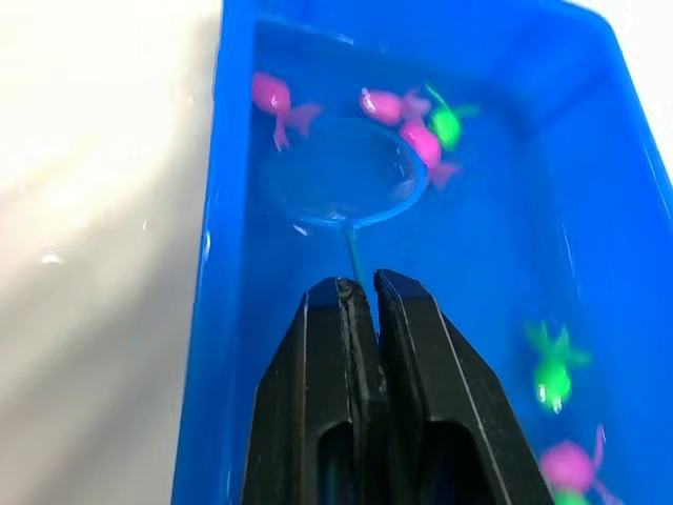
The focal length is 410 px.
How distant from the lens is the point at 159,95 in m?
0.181

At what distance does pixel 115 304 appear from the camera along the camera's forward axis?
143mm

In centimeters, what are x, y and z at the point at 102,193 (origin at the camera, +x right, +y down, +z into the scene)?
(-9.0, -2.2, 15.7)

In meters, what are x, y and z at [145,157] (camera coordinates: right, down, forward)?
(-0.079, -0.038, 0.167)

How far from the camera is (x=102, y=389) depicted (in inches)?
5.21

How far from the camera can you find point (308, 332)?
0.069 meters

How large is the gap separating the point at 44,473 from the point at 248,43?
0.148 m

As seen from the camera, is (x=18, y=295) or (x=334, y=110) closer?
(x=18, y=295)

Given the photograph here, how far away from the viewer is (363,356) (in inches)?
2.66

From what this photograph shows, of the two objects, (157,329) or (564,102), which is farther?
(564,102)

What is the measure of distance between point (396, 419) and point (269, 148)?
0.464 feet

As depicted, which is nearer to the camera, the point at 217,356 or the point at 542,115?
the point at 217,356

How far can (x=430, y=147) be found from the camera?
0.200 meters

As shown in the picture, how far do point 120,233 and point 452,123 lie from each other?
0.169 metres

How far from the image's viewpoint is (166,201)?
16.2cm

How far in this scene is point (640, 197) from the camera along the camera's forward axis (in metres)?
0.180

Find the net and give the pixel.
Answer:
(347, 173)

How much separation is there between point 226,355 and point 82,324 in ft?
0.236
